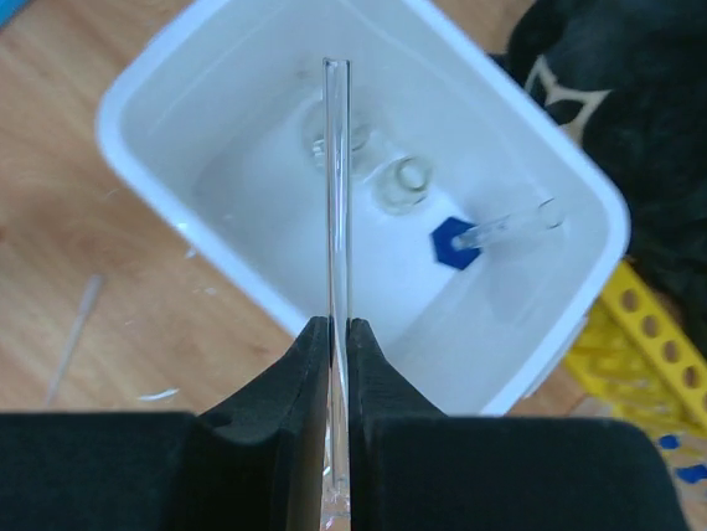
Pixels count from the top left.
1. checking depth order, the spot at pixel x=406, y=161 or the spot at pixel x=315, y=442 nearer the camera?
the spot at pixel x=315, y=442
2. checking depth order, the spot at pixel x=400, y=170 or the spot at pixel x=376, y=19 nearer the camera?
the spot at pixel x=376, y=19
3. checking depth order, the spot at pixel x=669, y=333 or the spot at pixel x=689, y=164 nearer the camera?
the spot at pixel x=689, y=164
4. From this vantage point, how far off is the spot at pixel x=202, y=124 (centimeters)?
40.6 cm
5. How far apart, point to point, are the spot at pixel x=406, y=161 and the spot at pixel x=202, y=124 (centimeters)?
17.7 cm
